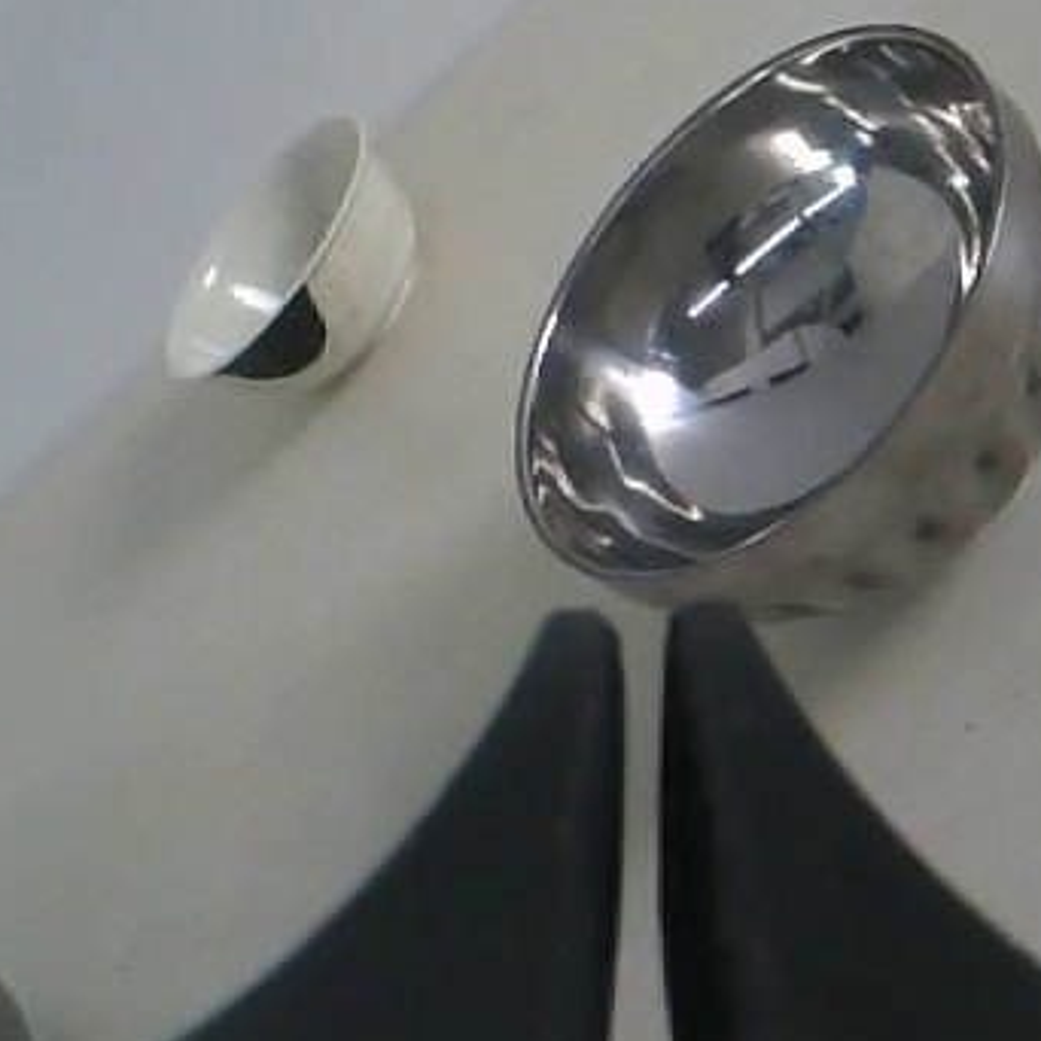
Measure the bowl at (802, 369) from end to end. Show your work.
Real size ≈ 12.6 cm
Opposite edges: (595, 574), (1026, 122)
Size in pixels = √((1026 - 595)² + (574 - 122)²) = 625 px
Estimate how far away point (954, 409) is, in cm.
27.4
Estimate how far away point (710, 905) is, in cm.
7.7
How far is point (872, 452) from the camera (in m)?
0.268
